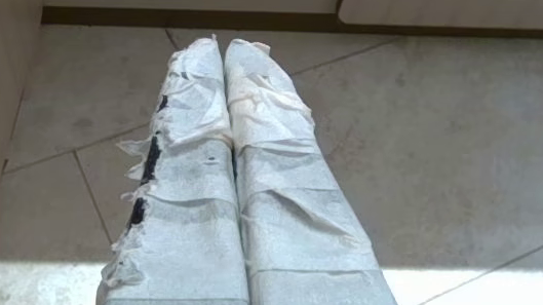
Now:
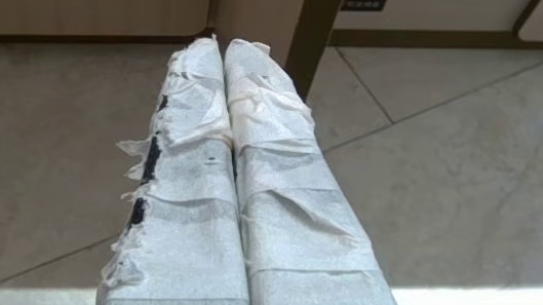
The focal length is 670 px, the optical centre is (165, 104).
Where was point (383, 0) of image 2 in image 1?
out of view
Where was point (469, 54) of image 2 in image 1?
[300, 38]
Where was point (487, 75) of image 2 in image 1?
[313, 58]
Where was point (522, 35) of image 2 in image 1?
[343, 18]
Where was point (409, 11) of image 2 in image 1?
out of view
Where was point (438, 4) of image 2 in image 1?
out of view
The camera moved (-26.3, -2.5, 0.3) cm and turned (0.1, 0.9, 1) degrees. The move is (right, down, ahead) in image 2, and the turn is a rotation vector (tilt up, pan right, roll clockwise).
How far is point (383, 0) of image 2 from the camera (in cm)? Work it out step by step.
Same point in image 1: out of view, so can't triangulate
Depth ~ 87.3 cm
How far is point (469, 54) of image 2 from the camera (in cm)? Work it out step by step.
Same point in image 1: (300, 38)
Lens distortion: small
Without the rotation = (300, 38) rotated by (-0.1, -0.9, -1) degrees = (288, 37)
Shift in x = 288 - 469 = -181 px
Pixels from centre = 288 - 165 = 123 px
Depth = (focal length * move right - pixels from centre * move ahead) / shift = (670 * (-26.3) - 123 * 0.3) / (-181) = (-17621 - 36.9) / (-181) = -17657.9 / (-181) = 97.6 cm
